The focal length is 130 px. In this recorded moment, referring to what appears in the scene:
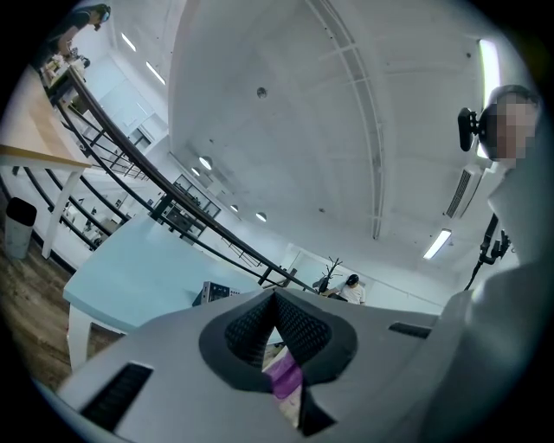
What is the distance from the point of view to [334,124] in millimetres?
1988

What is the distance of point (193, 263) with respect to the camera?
26.79 inches

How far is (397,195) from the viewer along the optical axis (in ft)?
7.293

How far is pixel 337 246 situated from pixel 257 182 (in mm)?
3869

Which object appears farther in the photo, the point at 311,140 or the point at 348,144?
the point at 311,140

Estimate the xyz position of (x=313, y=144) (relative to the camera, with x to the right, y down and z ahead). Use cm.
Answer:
(82.5, -171.9, 265.2)

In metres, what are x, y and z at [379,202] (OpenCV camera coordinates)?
(2.374, -0.423, 2.574)

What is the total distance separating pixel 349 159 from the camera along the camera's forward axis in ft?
7.933

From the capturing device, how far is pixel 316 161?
302.0cm

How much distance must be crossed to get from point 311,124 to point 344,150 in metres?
0.867

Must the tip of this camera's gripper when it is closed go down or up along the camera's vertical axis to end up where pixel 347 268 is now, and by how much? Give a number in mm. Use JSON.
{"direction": "down", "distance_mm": 1525}

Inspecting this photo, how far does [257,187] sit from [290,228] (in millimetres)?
2270

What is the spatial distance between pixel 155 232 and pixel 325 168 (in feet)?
11.094

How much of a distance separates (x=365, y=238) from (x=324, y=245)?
58.74 inches

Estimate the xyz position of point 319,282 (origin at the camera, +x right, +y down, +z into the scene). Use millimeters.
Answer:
(757, 1090, 2137)

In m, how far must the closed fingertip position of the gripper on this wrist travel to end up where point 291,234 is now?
5.478

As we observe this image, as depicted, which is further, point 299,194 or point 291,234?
point 291,234

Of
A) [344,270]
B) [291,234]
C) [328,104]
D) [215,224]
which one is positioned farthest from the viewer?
[291,234]

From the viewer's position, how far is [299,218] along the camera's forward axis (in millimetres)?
5698

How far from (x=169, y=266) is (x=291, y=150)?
352.0 cm

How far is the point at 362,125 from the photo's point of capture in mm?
1681

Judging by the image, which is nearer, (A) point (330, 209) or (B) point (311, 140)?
(B) point (311, 140)

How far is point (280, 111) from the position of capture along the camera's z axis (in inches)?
91.76

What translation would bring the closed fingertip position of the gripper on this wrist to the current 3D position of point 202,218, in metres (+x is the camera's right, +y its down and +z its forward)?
(-0.617, -0.075, 0.884)

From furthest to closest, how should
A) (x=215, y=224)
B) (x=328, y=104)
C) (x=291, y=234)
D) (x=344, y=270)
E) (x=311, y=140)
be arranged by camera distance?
(x=291, y=234)
(x=344, y=270)
(x=311, y=140)
(x=328, y=104)
(x=215, y=224)

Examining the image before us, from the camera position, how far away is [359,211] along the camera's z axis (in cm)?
345.3

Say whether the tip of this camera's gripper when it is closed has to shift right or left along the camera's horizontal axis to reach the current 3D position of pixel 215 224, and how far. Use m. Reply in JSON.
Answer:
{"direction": "left", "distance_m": 0.537}
